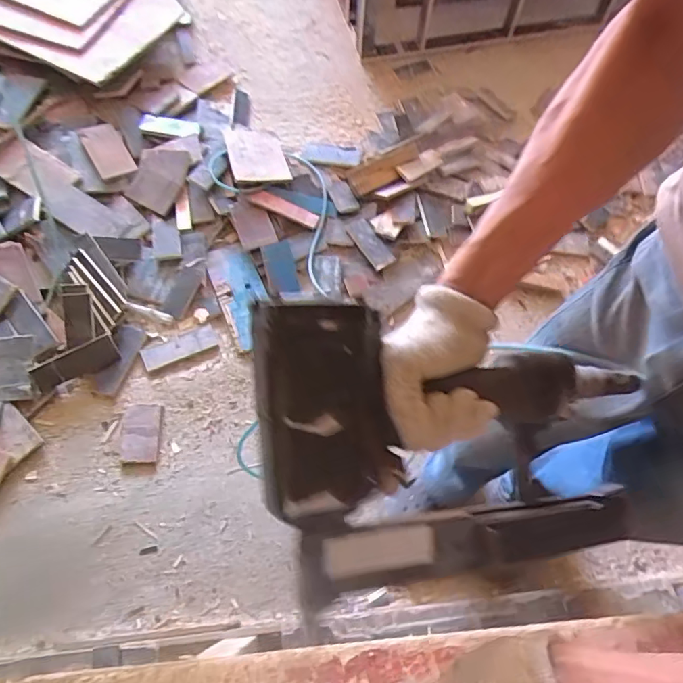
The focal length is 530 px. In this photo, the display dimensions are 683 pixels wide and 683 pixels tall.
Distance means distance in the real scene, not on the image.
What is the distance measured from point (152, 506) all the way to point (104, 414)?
247 millimetres

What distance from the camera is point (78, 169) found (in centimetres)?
143.6

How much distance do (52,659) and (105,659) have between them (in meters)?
0.098

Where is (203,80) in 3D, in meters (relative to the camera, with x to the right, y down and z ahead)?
(-0.429, -0.813, 1.657)

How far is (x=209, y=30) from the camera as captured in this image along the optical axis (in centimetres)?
177.2

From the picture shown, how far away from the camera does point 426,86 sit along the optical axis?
1.820 metres

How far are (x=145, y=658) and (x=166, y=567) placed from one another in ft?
0.614

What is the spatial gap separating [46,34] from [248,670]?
1.665m

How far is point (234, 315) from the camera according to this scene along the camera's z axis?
1369 mm

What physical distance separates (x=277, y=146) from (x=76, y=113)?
56.0 cm

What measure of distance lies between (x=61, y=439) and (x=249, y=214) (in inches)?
28.93

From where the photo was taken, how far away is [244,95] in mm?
1702

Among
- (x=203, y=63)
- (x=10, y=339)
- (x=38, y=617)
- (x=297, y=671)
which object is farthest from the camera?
(x=203, y=63)

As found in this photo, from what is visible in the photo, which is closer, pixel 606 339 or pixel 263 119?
pixel 606 339

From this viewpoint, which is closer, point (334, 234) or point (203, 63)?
point (334, 234)

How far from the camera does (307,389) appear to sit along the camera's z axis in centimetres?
33.7

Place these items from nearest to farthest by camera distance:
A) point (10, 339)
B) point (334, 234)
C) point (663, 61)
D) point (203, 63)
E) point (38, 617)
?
point (663, 61) → point (38, 617) → point (10, 339) → point (334, 234) → point (203, 63)

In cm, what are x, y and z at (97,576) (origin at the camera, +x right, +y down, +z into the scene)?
(-51.1, 49.2, 111.3)

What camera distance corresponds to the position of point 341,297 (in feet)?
4.661

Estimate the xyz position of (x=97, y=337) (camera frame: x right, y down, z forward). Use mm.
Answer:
(-591, -11, 1283)

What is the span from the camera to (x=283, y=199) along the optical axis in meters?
1.487

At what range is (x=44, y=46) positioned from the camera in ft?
4.462
